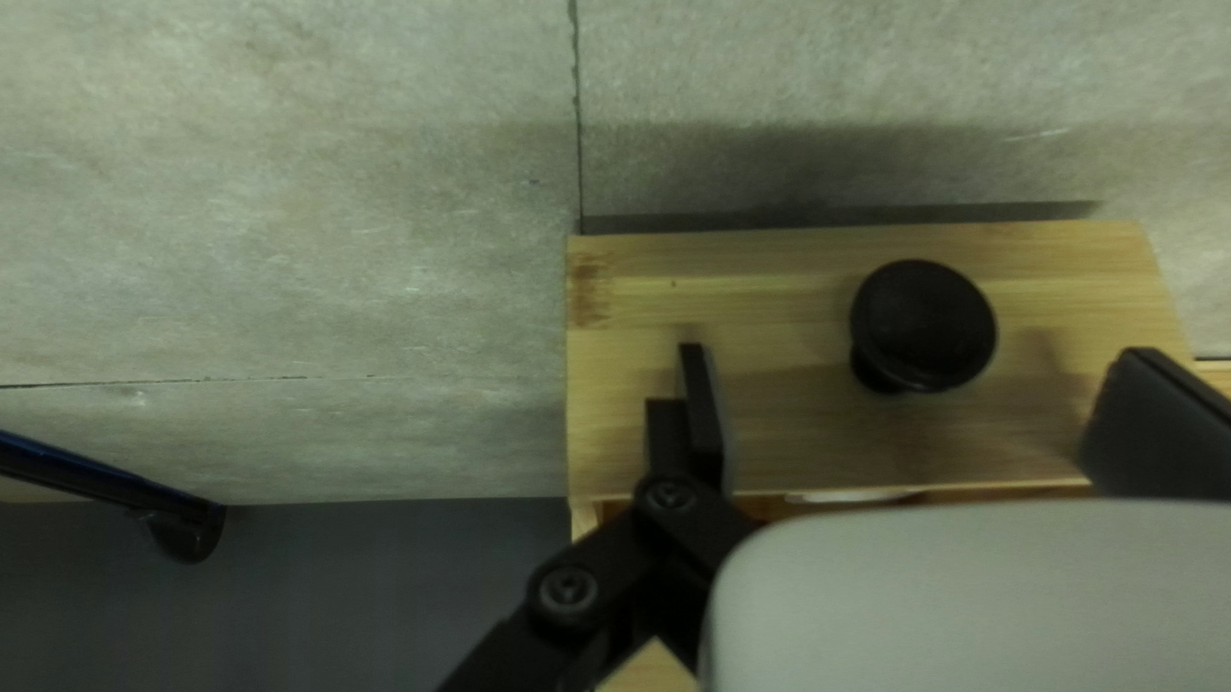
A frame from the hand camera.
Prompt: Is the round black knob at (x=924, y=325)'s width bigger than 7 centimetres?
Response: no

